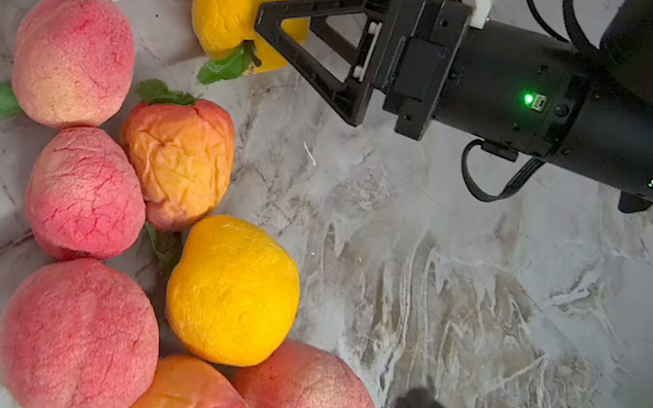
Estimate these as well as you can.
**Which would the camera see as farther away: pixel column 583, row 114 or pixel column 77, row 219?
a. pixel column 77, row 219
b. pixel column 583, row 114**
b. pixel column 583, row 114

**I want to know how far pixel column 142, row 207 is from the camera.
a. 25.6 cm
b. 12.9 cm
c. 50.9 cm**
a. 25.6 cm

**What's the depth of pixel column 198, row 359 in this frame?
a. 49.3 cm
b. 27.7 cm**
b. 27.7 cm

